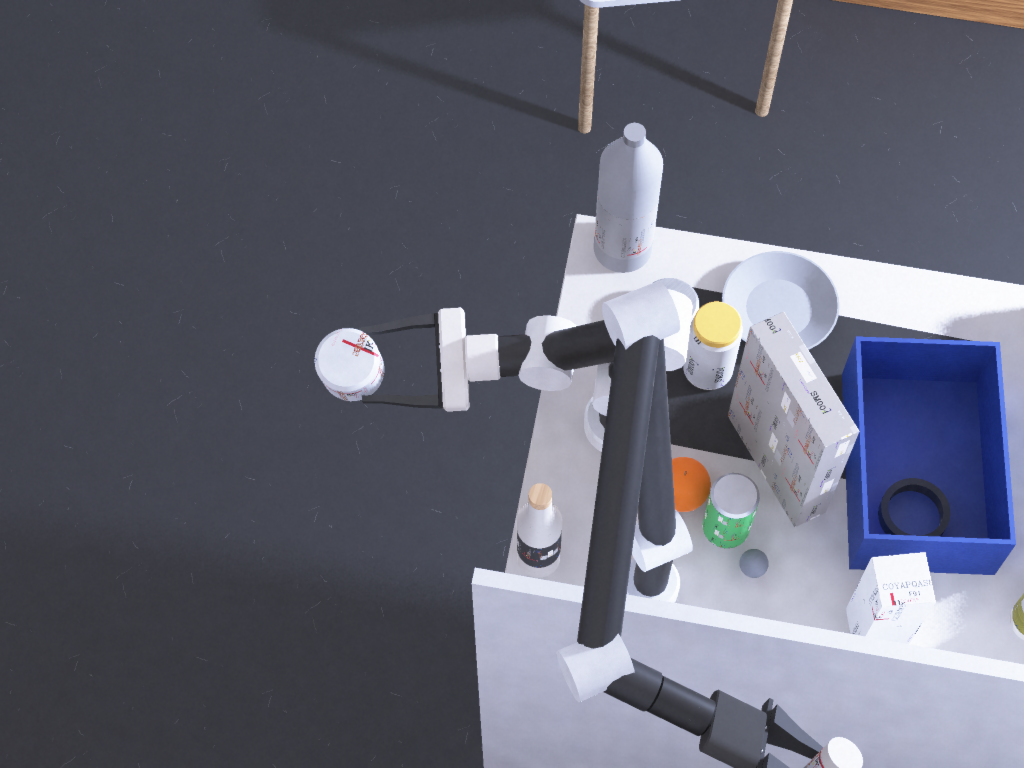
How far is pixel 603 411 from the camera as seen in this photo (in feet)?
8.16

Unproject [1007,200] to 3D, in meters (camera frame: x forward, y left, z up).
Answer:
(3.788, -1.027, 0.380)

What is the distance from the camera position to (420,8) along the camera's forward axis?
13.133 feet

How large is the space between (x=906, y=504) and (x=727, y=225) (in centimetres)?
130.3

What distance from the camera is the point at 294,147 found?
384.8 centimetres

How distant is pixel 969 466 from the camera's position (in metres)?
2.59

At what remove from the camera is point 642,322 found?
1977 millimetres

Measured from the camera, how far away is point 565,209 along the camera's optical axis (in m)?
3.78

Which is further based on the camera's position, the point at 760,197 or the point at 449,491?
the point at 760,197

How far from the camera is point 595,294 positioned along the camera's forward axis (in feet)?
8.90

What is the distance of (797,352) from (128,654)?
157.3 centimetres

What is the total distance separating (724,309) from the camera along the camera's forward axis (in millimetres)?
2533

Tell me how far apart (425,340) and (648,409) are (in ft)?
5.55

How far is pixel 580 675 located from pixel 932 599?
0.56 metres

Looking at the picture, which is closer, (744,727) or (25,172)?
(744,727)

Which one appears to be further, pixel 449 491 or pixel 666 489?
pixel 449 491

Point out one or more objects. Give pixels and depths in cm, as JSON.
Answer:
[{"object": "jar", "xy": [349, 364], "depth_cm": 251.7}]

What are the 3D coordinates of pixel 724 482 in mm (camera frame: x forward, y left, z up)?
(2449, -285, -132)
